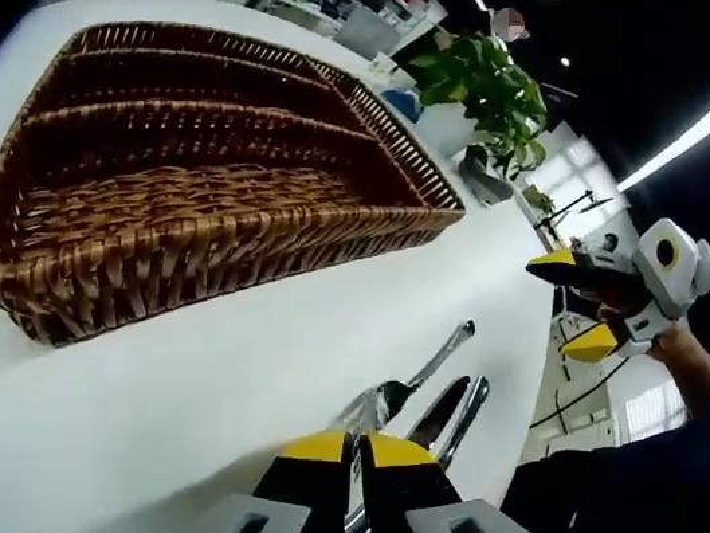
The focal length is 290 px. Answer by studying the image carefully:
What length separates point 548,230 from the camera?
8.704 feet

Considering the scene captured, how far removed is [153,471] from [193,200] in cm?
12.8

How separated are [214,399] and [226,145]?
137mm

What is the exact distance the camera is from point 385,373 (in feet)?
0.526

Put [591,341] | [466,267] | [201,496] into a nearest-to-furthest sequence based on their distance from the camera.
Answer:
1. [201,496]
2. [591,341]
3. [466,267]

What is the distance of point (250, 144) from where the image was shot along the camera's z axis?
15.7 centimetres

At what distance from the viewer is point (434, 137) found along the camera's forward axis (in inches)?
24.25

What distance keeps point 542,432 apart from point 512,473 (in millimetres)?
2746

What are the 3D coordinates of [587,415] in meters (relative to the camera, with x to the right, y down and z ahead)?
(2.396, 1.456, 1.859)

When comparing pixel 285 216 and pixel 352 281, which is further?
pixel 352 281

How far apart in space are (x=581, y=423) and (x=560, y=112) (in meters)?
2.764

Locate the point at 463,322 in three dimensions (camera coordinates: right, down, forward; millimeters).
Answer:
(106, 54, 259)

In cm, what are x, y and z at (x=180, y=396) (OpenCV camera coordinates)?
(-6.8, 4.9, 8.6)

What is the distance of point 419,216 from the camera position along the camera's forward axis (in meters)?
0.192

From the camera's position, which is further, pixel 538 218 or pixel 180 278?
pixel 538 218

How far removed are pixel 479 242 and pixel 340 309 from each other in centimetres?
34.7

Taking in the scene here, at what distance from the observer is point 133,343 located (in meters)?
0.084

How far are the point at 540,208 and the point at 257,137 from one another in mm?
4317

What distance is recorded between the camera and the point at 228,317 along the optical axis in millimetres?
119

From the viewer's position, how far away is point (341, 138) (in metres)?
0.203

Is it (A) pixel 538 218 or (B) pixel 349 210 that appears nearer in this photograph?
(B) pixel 349 210

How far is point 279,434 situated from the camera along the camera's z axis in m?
0.103

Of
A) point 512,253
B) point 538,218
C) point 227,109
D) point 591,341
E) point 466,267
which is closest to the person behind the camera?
point 227,109
